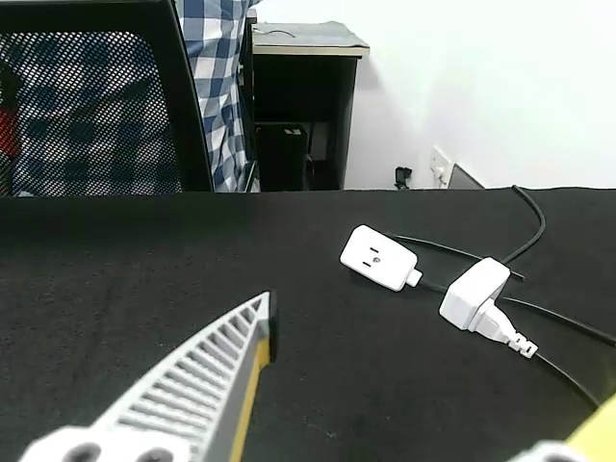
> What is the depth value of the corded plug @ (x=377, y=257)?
The camera is 28.4 centimetres from the corded plug @ (x=377, y=257).
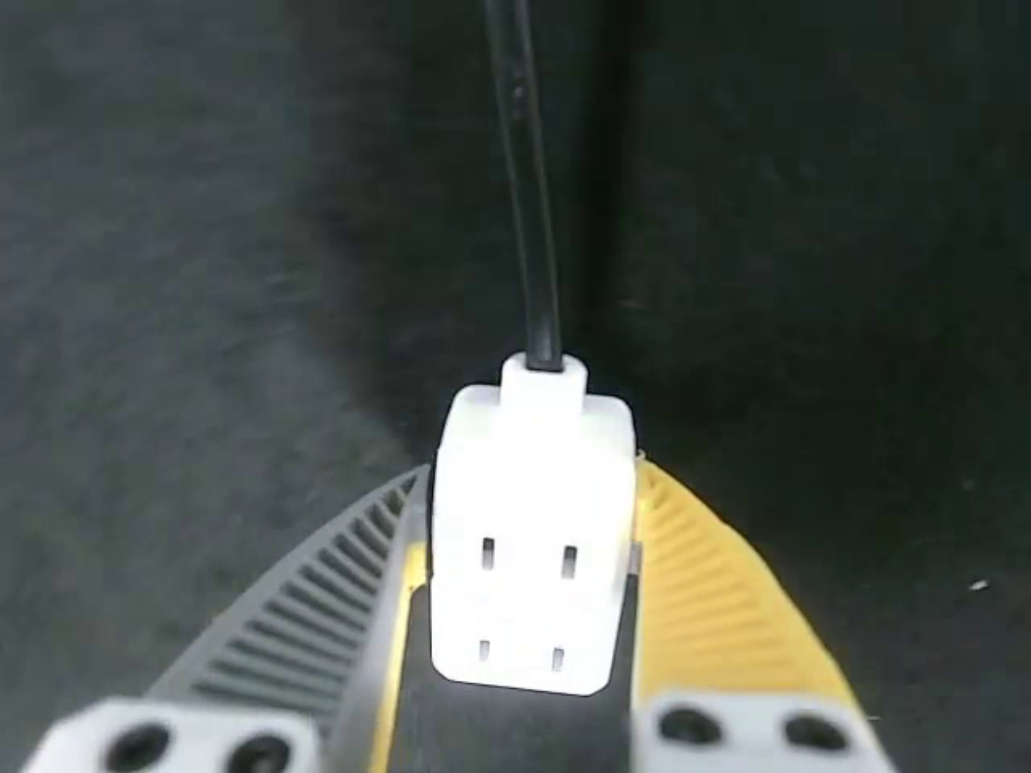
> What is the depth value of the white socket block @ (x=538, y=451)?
The camera is 10.5 centimetres from the white socket block @ (x=538, y=451).
